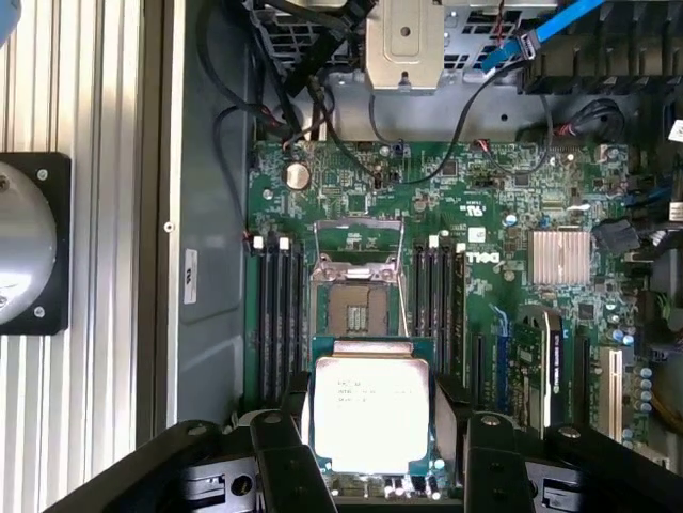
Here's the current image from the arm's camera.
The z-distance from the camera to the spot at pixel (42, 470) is 37 cm.
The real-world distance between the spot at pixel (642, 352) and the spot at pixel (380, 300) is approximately 21 cm.
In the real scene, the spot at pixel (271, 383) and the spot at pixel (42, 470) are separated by 23 cm, point to point.
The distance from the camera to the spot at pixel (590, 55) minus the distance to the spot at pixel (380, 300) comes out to -7 cm.
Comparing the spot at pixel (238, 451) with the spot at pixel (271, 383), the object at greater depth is the spot at pixel (271, 383).
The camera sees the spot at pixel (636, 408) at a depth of 33 cm.
